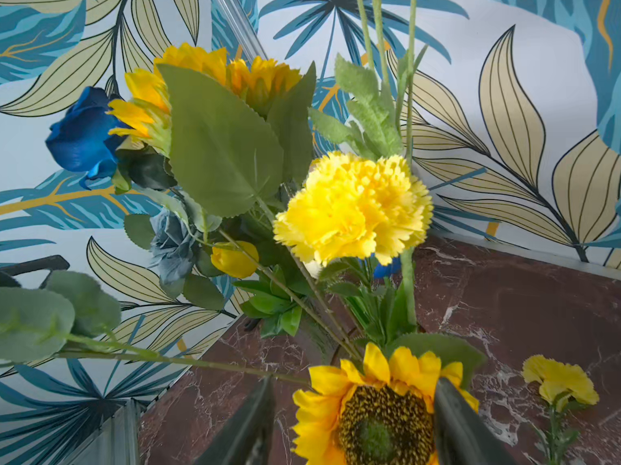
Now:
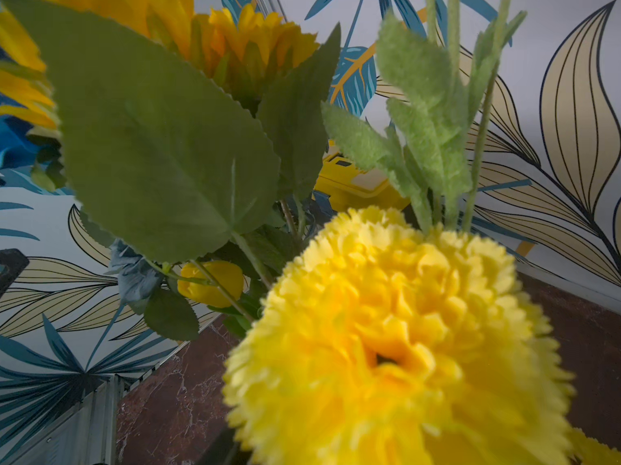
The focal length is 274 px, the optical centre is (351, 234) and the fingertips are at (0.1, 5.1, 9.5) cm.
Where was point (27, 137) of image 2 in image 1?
[116, 152]
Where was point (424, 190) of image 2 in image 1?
[375, 154]
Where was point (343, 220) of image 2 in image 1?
[325, 159]
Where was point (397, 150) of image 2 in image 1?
[358, 133]
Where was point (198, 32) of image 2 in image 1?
[229, 74]
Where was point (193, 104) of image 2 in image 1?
[232, 115]
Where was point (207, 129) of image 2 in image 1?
[240, 130]
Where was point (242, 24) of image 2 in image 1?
[254, 67]
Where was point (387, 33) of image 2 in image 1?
[338, 63]
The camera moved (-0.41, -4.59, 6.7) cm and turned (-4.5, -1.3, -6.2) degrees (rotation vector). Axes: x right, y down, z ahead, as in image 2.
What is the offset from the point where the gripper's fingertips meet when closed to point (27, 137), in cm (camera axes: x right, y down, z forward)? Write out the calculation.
Match in image 1: (116, 152)
Lens distortion: small
With the camera's turn undone = (116, 152) rotated by (4.5, 1.3, 6.2) degrees = (131, 105)
Disparity in x = 131 - 27 = 104 px
Pixels from centre = 131 - 351 = -220 px
Depth = (focal length * move right - pixels from centre * move ahead) / disparity = (274 * (-0.41) - (-220) * 6.7) / 104 = (-112.34 - (-1474)) / 104 = 1361.66 / 104 = 13.1 cm
Right of the camera ≈ -15.5 cm
Down from the camera ≈ -4.3 cm
From the fingertips = (right, down, depth) - fingertips = (-15.5, -4.3, 13.1) - (0.1, 5.1, 9.5) = (-15.6, -9.4, 3.6) cm
Would the fingertips close on that exact spot? no
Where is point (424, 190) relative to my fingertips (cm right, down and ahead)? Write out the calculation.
Match in image 1: (375, 154)
Lens distortion: small, but non-square pixels can throw off triangulation
Depth ≈ 11.6 cm
Right of the camera = (x - centre x) * depth / focal length = (424 - 351) * 11.6 / 274 = 3.1 cm
Down from the camera = (y - centre y) * depth / focal length = (190 - 234) * 11.6 / 274 = -1.9 cm
From the fingertips = (right, down, depth) - fingertips = (3.1, -1.9, 11.6) - (0.1, 5.1, 9.5) = (3.0, -7.0, 2.1) cm
Would the fingertips close on that exact spot? no
